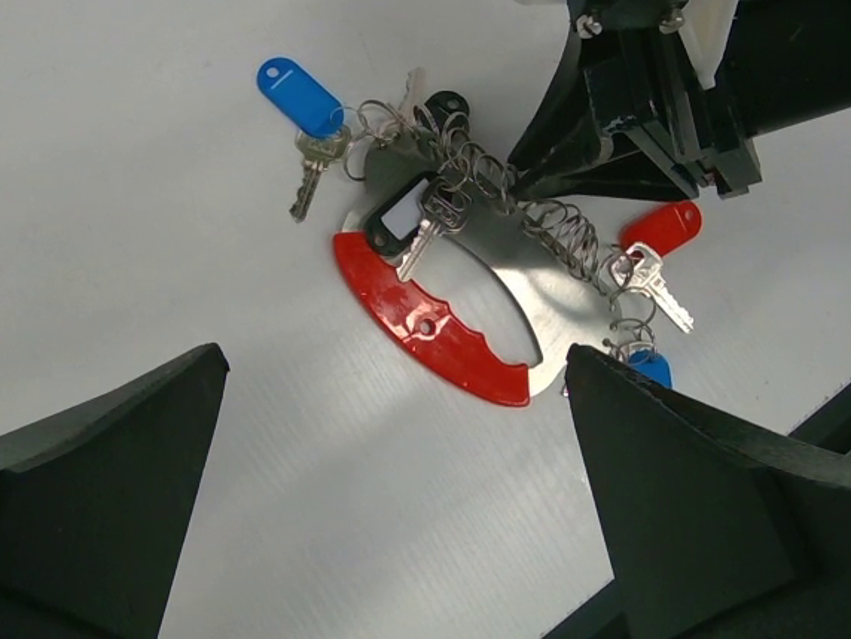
Which way, and how far, should the hand shift sideways to be centered on the blue tag located at (292,88) (centimeters)?
left: 4.3cm
To grab the red key located at (671,225), do I steer left or right?
right
